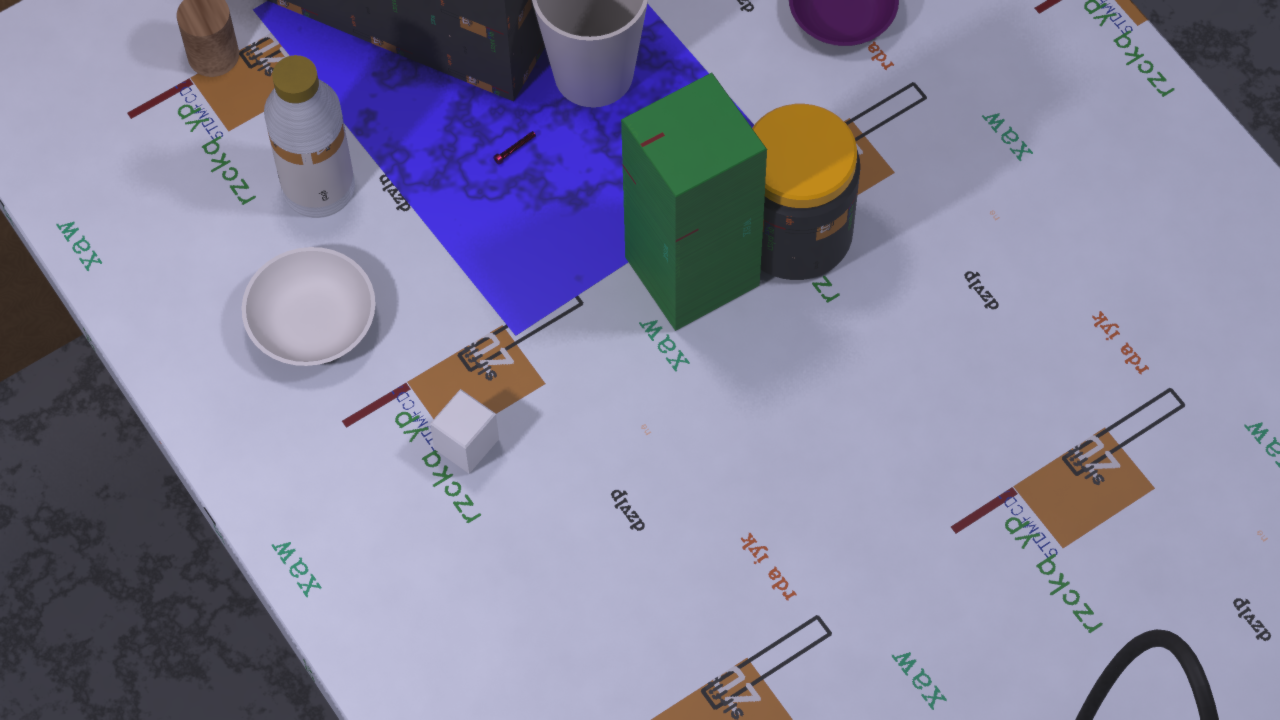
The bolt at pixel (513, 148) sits 7.0 feet from the camera.
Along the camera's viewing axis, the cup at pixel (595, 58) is 6.8 feet out.
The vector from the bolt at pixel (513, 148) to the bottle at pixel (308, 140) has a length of 0.6 feet.
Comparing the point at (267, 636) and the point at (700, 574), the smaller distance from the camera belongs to the point at (700, 574).
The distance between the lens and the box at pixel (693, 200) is 6.3 feet.
